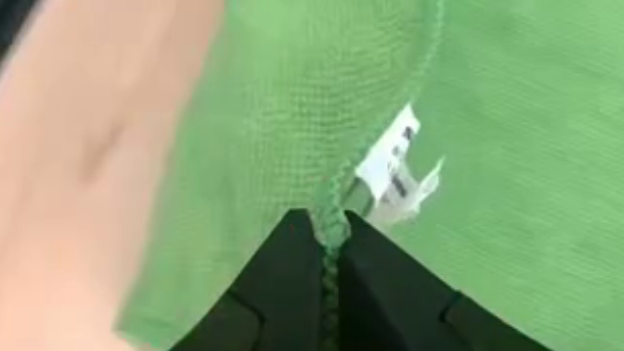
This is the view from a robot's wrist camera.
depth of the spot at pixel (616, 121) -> 235 millimetres
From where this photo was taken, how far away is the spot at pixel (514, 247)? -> 233 millimetres
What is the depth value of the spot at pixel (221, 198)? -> 236 millimetres
